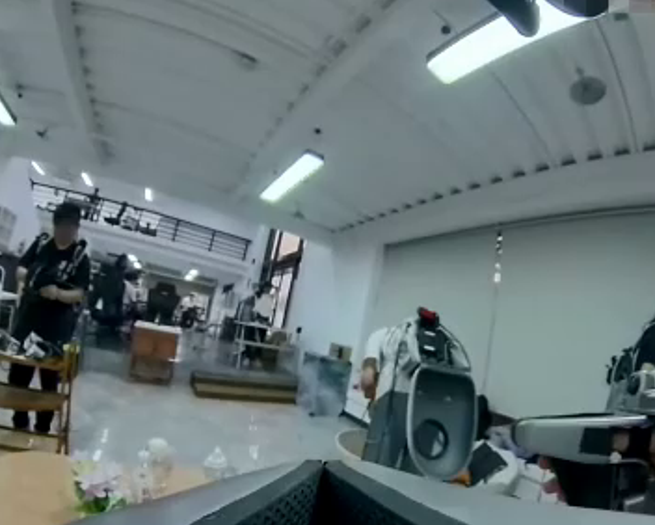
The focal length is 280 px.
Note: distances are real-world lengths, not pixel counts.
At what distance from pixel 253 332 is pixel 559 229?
4.180m

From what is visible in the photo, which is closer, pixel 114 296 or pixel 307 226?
pixel 114 296

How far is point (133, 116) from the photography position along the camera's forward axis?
2397 millimetres

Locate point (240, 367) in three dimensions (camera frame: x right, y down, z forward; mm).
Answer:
(-1369, 1628, 4070)

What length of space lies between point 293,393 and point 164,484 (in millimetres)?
3195

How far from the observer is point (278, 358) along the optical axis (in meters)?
4.915

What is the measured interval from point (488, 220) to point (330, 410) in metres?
2.859

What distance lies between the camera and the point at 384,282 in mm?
3783

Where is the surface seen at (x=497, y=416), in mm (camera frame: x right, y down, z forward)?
(1533, 1288, 2030)

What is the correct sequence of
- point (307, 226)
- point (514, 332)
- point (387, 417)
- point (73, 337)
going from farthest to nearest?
1. point (307, 226)
2. point (514, 332)
3. point (73, 337)
4. point (387, 417)

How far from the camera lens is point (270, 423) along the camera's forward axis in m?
2.614

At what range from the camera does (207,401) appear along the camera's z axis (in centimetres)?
283.1

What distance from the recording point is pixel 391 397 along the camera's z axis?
108.7 centimetres

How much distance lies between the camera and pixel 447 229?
3066 mm

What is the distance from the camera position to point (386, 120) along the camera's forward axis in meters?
2.186

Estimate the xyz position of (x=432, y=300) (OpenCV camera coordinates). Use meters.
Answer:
(1.192, 0.406, 3.073)

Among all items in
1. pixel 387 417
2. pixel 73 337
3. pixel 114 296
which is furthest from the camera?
pixel 114 296

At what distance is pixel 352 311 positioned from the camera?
3.904m

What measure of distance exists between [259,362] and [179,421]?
2519mm

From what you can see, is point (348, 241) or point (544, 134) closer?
point (544, 134)

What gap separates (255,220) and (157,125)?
1.893 m

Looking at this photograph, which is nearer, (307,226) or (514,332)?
(514,332)

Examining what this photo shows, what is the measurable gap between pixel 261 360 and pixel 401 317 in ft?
8.726
